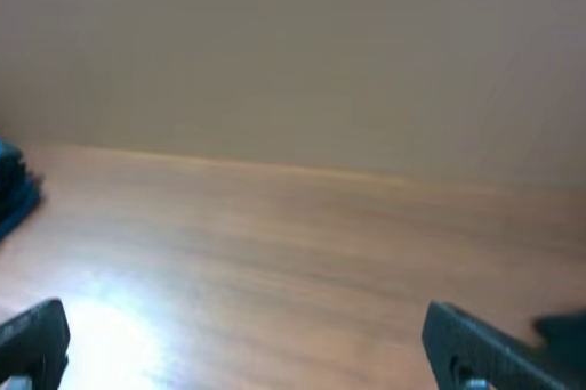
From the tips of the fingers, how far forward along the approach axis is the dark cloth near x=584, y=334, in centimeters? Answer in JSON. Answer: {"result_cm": 18}
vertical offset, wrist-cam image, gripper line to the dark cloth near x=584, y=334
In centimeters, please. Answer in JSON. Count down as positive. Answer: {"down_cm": 19}
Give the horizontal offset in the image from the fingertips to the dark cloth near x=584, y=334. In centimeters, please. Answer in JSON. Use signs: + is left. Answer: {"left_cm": -30}
